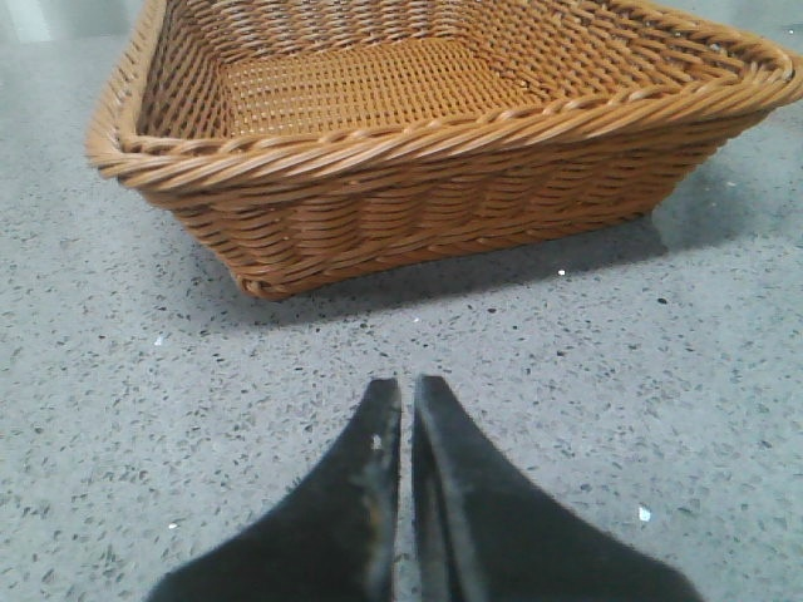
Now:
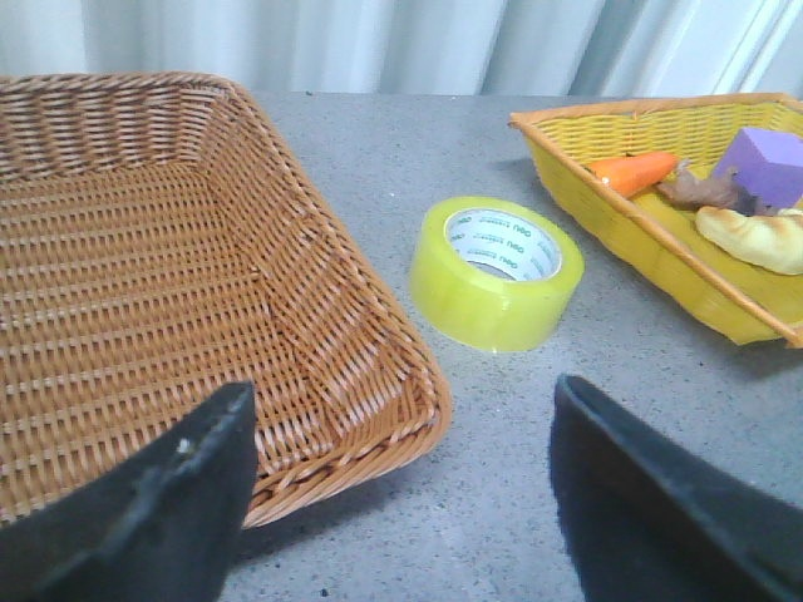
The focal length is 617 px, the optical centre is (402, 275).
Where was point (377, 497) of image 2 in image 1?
[709, 237]
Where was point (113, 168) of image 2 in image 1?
[378, 45]
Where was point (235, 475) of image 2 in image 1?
on the gripper
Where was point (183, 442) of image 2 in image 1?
on the gripper
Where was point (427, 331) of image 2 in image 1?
hidden
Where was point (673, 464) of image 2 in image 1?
on the gripper
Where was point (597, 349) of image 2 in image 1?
out of view
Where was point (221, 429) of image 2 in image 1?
on the gripper
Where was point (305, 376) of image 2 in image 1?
hidden
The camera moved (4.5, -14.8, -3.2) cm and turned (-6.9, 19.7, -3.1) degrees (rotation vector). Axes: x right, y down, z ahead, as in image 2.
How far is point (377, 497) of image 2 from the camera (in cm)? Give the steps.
Match in image 1: (709, 237)
Lens distortion: small
With the camera's turn undone = (709, 237) rotated by (6.9, -19.7, 3.1) degrees = (480, 178)
Parallax in y = 178 - 497 = -319 px
Pixels from centre = 178 - 275 = -97 px
Depth = (focal length · move down - pixels from centre · move ahead) / parallax = (617 · (-14.8) - (-97) · (-3.2)) / (-319) = (-9131.6 - 310.4) / (-319) = -9442 / (-319) = 29.6 cm
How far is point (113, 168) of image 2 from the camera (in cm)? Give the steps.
Match in image 1: (378, 45)
Lens distortion: small
With the camera's turn undone = (378, 45) rotated by (6.9, -19.7, 3.1) degrees = (162, -74)
Parallax in y = -74 - 168 = -242 px
Pixels from centre = -74 - 275 = -349 px
Depth = (focal length · move down - pixels from centre · move ahead) / parallax = (617 · (-14.8) - (-349) · (-3.2)) / (-242) = (-9131.6 - 1116.8) / (-242) = -10248.4 / (-242) = 42.3 cm
